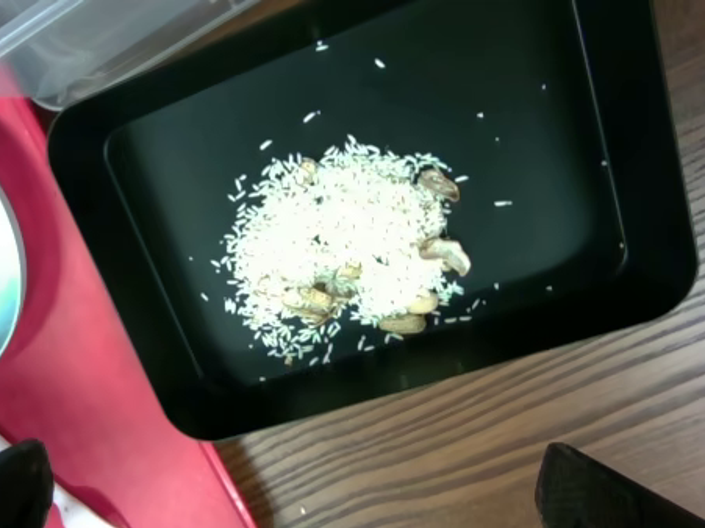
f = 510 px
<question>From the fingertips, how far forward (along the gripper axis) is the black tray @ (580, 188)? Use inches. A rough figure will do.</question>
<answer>7 inches.</answer>
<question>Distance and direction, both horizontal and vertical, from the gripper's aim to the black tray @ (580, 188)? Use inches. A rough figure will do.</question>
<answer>Right by 6 inches / up by 0 inches.</answer>
